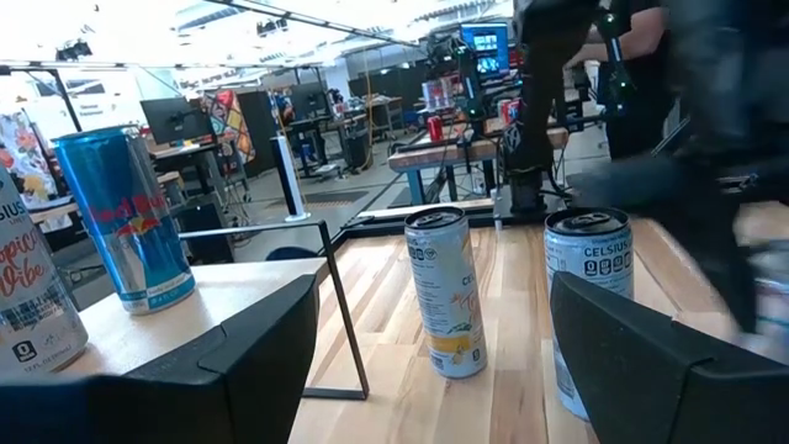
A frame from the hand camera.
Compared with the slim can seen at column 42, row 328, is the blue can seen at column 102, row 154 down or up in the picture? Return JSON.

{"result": "up"}

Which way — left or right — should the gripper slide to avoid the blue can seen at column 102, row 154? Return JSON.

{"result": "right"}

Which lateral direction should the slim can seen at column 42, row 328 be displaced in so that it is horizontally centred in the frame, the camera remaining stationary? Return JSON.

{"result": "right"}

